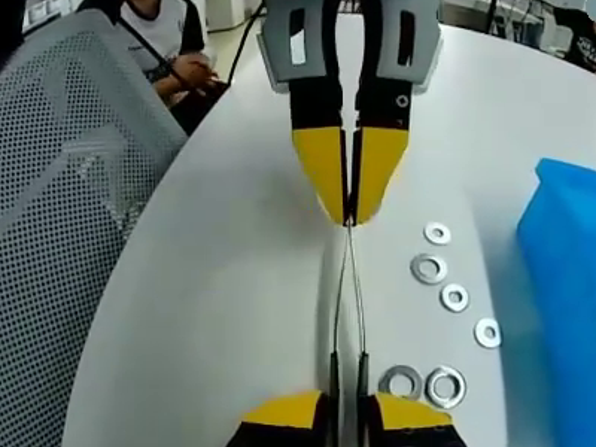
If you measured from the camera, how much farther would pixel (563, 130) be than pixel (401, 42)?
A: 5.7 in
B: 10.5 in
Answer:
A
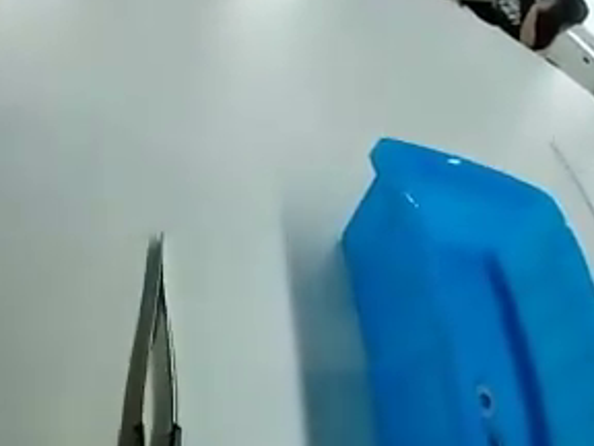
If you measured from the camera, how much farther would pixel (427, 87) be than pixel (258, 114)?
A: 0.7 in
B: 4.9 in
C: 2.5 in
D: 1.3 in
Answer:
B
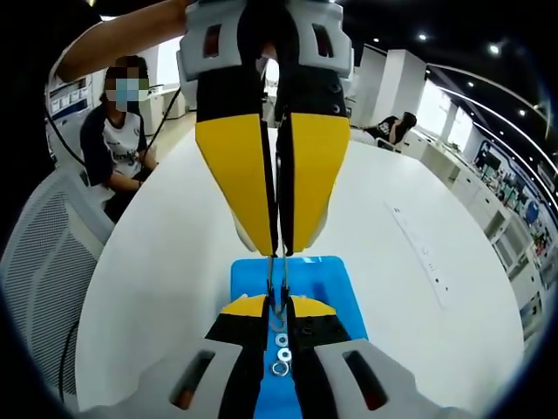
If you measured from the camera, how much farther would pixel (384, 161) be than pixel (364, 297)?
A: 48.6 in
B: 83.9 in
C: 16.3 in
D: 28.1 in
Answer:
C
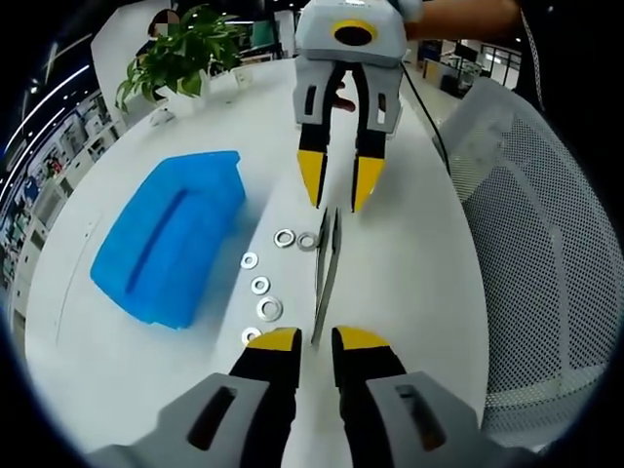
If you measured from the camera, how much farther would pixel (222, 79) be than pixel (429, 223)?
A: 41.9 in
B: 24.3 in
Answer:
B
